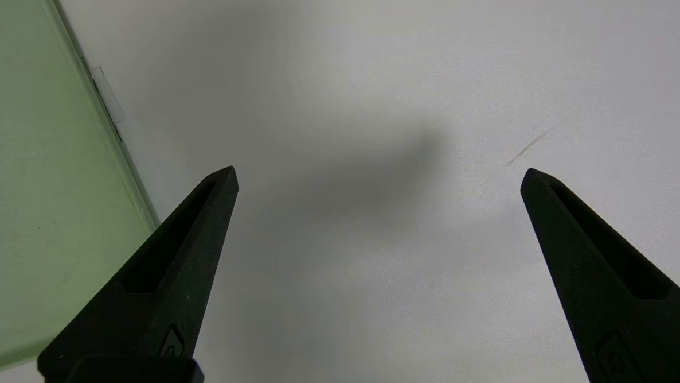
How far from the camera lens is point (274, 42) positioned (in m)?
0.193

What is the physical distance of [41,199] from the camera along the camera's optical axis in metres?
0.218

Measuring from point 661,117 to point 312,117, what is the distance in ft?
0.566

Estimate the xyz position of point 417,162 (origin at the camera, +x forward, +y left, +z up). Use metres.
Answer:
(0.194, -0.040, 0.015)

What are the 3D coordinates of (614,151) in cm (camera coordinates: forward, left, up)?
(18.2, -13.7, 2.0)

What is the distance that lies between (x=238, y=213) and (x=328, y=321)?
0.080 m

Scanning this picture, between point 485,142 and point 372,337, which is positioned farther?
point 372,337

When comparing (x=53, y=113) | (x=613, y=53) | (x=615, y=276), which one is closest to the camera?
(x=615, y=276)

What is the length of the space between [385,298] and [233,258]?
0.090 meters

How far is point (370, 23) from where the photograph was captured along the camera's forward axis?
0.611 feet

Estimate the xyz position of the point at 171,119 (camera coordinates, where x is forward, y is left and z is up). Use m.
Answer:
(0.205, 0.092, 0.039)

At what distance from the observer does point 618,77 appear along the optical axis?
6.97 inches

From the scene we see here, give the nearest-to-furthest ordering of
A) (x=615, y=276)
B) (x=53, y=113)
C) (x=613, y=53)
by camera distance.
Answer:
(x=615, y=276), (x=613, y=53), (x=53, y=113)

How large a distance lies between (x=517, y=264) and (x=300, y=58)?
0.158 meters

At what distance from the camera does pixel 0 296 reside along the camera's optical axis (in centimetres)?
23.2

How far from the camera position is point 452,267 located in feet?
0.657

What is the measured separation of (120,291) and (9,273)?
228 millimetres

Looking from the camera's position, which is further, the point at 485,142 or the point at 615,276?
the point at 485,142

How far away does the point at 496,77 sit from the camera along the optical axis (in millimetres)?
183

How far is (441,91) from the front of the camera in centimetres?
18.7

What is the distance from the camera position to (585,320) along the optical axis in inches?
3.13

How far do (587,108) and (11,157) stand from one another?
31.4 centimetres

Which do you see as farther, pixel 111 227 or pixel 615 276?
pixel 111 227
